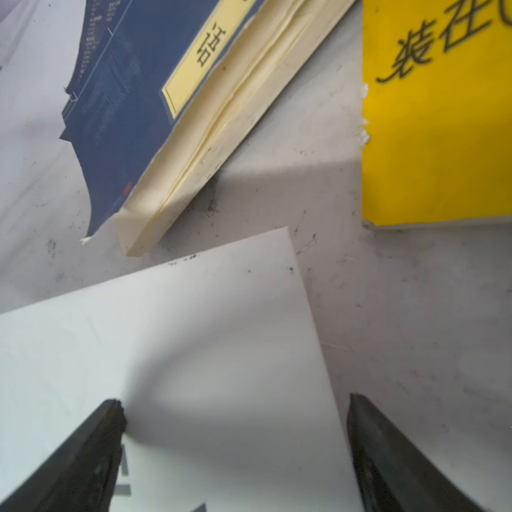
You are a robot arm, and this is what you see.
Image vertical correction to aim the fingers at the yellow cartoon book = up
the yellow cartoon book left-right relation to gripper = right
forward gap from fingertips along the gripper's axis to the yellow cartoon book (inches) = 1.1
